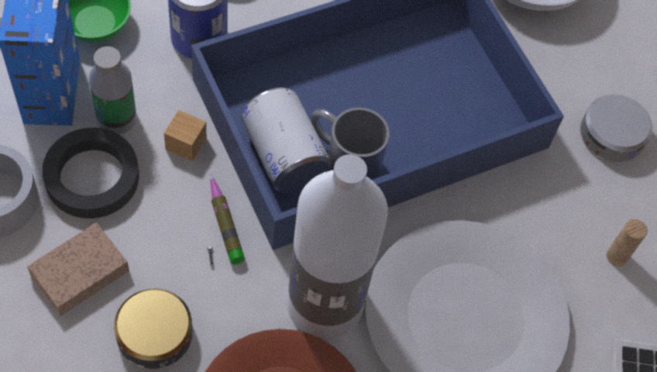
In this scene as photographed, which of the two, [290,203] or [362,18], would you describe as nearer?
[290,203]

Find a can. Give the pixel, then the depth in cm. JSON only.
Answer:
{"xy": [616, 128], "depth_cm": 140.1}

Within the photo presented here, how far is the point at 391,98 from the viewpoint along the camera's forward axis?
4.708 feet

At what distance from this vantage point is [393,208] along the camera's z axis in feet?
4.46

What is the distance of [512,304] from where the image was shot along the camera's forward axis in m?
1.31

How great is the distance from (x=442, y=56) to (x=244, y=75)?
0.26 metres

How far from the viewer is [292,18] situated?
1396 mm

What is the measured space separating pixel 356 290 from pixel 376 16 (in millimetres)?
451

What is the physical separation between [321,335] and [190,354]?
0.488ft

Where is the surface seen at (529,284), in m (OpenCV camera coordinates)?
(0.236, 0.115, 1.314)

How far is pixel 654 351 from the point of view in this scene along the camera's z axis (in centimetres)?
128.1

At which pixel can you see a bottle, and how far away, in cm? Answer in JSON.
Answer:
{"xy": [112, 91], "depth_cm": 130.2}

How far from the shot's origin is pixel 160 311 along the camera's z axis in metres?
1.24

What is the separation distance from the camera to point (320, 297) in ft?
3.85

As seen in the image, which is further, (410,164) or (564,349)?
(410,164)

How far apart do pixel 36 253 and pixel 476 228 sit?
51.7cm

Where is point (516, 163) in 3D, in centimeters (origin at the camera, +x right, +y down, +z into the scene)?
(23.6, -2.8, 140.5)

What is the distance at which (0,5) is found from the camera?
1.46m
